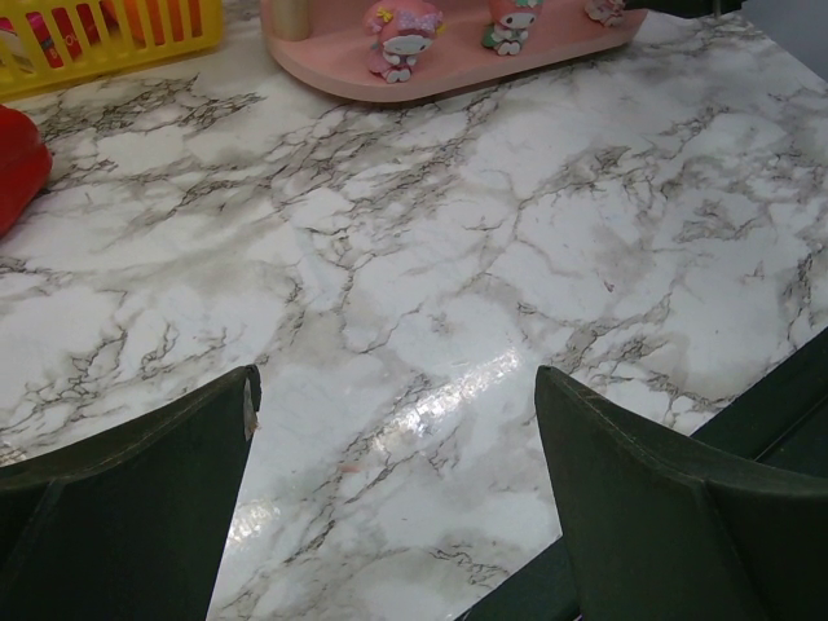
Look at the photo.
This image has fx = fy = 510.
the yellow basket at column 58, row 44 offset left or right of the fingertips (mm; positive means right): -237
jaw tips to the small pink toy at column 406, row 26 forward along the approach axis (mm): 288
